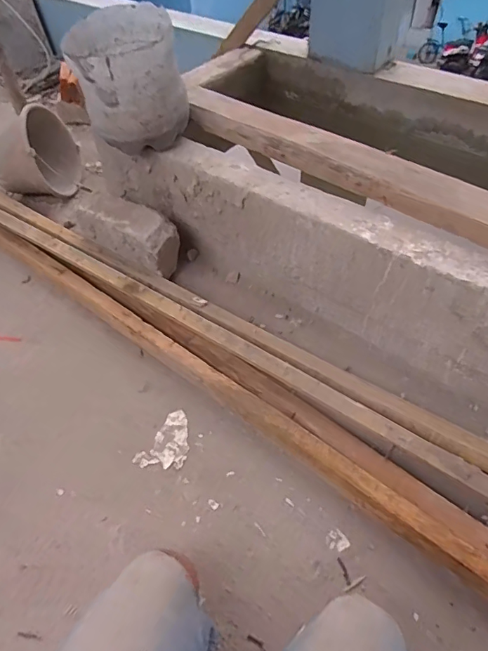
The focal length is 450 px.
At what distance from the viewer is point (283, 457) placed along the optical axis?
0.933 meters

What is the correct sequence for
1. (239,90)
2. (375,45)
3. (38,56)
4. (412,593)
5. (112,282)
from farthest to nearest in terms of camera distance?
(38,56), (239,90), (375,45), (112,282), (412,593)

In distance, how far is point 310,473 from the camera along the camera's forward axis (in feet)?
2.975

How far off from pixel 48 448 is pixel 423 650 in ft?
2.550

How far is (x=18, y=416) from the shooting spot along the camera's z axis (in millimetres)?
1036

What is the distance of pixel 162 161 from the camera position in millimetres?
1119

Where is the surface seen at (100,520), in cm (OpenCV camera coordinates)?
(-26.7, 36.2, 86.8)

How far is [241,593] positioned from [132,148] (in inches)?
38.16

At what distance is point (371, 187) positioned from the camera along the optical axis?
0.918 meters

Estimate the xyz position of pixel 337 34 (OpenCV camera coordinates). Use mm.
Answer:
(294, -919, 1354)

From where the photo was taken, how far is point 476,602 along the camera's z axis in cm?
75.0

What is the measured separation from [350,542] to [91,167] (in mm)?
1443

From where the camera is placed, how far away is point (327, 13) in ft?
4.345

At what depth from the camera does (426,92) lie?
1.319m

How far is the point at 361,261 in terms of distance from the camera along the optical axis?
915 mm

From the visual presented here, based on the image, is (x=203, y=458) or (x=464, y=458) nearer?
(x=464, y=458)

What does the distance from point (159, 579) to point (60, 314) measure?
29.90 inches

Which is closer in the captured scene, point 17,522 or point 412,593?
point 412,593

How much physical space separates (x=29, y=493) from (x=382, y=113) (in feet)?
4.753

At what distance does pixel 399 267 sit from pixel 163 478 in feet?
2.031

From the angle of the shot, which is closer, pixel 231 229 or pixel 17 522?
pixel 17 522

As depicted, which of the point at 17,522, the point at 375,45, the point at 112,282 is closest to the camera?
the point at 17,522

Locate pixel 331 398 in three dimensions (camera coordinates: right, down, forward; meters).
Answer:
(0.172, 0.143, 0.900)
